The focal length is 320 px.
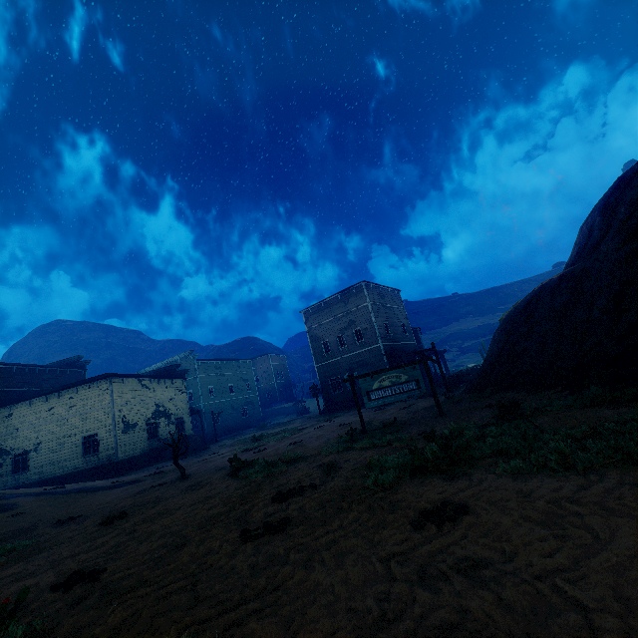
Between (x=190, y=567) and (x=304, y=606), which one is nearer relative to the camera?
(x=304, y=606)

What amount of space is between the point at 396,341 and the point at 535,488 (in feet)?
91.0

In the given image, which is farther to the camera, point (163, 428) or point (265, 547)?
point (163, 428)

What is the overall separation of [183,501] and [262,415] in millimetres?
53255

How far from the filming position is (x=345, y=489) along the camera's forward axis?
231 inches

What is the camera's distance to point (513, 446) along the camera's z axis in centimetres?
563

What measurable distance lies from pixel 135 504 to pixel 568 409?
39.3 ft

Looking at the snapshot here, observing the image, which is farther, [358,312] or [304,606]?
[358,312]

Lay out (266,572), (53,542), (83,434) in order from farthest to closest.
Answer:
(83,434) > (53,542) > (266,572)

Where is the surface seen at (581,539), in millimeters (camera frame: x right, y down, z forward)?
(2274, 1912, 2762)

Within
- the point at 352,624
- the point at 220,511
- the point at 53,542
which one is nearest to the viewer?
the point at 352,624

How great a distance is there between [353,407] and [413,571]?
1111 inches

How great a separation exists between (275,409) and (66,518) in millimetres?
52090

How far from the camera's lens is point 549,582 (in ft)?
7.86

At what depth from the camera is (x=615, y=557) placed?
2.43 m

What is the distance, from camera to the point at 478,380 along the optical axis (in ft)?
46.1

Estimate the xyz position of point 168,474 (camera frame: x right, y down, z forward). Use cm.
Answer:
(-719, 743, 1530)

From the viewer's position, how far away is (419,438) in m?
8.90

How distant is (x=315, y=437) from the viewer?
1534cm

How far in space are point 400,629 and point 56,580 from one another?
5791mm

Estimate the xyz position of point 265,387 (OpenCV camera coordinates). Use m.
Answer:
(-11.38, 14.57, 68.06)

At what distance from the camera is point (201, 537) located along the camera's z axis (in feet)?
17.3

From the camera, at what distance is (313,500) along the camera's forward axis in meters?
5.74
